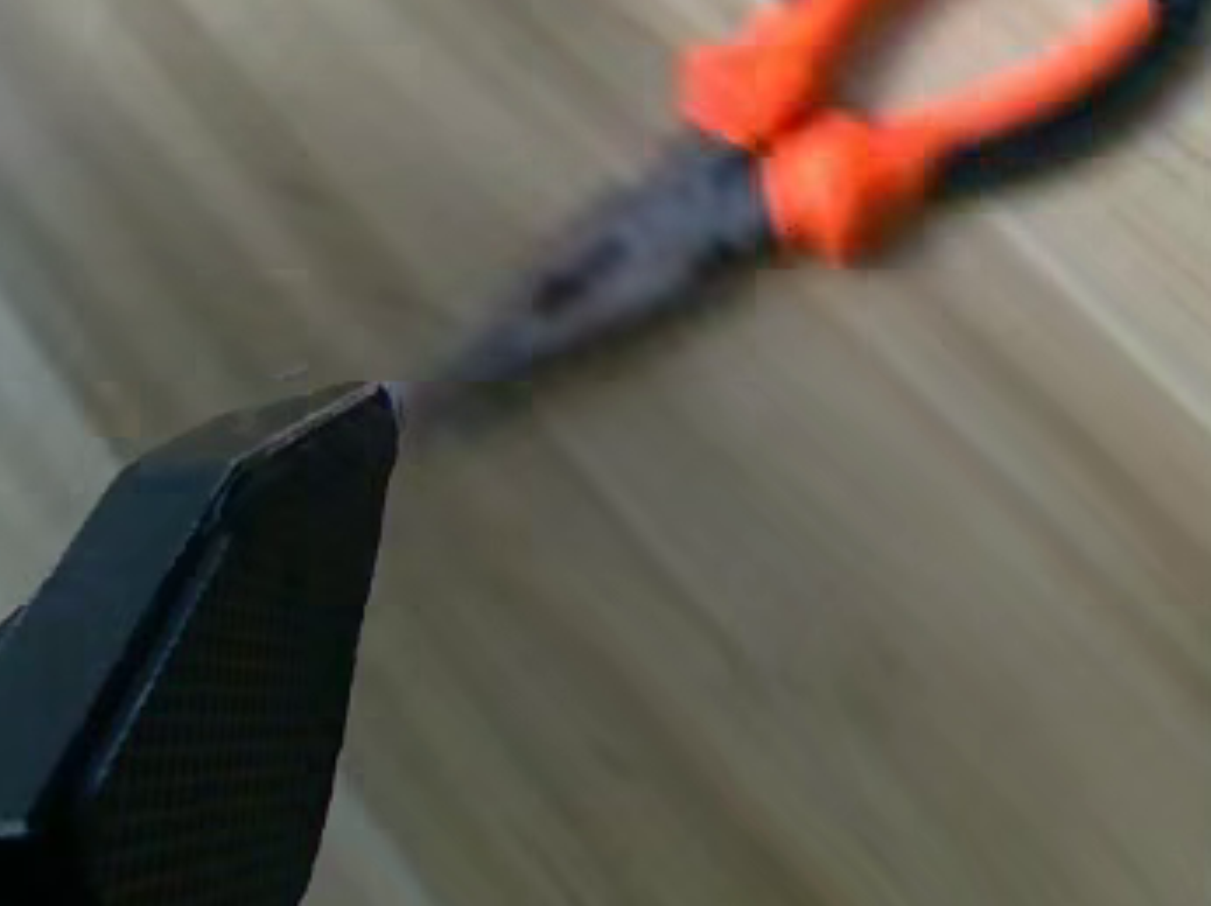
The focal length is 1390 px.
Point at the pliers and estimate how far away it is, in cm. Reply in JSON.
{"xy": [775, 169], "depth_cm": 23.4}
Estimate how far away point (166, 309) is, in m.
0.233
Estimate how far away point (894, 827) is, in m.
0.199
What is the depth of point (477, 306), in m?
0.230
